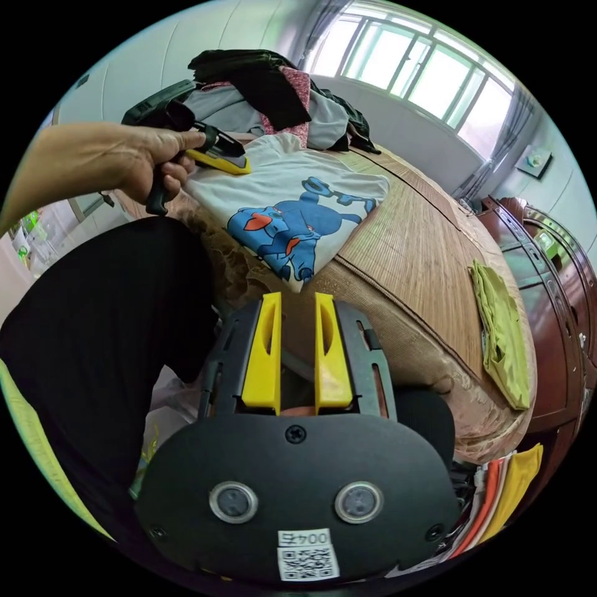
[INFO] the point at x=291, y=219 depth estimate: 8 in
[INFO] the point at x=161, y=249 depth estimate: 7 in
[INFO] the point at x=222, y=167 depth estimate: 9 in
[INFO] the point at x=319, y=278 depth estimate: 8 in
